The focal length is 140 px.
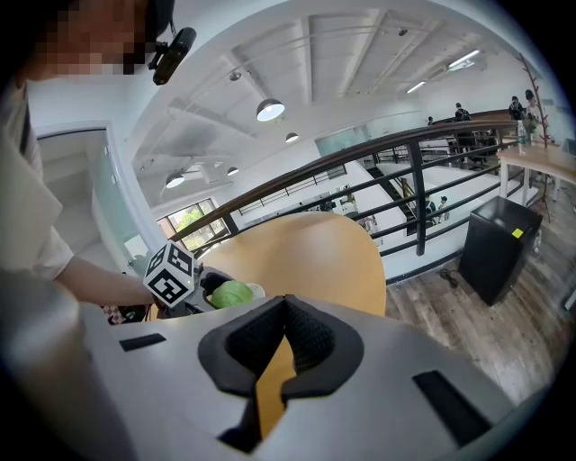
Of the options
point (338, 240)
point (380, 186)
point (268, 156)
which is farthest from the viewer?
point (268, 156)

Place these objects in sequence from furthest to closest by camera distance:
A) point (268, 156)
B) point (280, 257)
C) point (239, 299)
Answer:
point (268, 156) → point (280, 257) → point (239, 299)

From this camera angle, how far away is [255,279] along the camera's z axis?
0.37 meters

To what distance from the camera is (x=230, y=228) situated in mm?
991

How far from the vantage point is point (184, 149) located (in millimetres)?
3548

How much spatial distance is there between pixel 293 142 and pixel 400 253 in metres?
6.25

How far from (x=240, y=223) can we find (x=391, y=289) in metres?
6.75

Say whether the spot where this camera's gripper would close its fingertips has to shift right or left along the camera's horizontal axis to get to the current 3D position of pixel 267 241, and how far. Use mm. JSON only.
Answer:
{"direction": "left", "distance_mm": 83}

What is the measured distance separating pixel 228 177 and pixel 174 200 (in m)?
3.20

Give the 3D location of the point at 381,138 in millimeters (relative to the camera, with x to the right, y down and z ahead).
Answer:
(531, -505, 608)

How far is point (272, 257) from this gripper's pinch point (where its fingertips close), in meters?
0.34

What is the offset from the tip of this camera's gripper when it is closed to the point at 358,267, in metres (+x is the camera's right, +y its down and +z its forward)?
(0.152, 0.033, 0.150)

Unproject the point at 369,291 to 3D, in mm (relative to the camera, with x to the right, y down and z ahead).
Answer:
(139, 111, 200)

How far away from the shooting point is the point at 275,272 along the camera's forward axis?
36.5 cm

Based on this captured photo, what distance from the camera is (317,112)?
4841 millimetres

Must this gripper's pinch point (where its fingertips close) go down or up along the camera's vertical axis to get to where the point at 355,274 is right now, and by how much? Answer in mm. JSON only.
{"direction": "down", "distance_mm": 42}

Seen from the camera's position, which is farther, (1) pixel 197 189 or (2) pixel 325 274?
(1) pixel 197 189

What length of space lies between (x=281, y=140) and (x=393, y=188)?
518.0cm

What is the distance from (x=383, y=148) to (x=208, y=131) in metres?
4.93

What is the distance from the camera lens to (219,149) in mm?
4838

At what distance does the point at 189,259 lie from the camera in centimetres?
22.1

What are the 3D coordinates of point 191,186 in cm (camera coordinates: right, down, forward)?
(-363.3, -148.1, 436.0)

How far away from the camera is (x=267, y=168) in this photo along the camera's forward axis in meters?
6.15

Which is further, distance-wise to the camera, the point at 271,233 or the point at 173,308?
the point at 271,233

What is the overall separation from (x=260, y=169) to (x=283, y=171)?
3.592ft

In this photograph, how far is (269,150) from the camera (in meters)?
5.83

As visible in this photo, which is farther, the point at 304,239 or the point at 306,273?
the point at 304,239
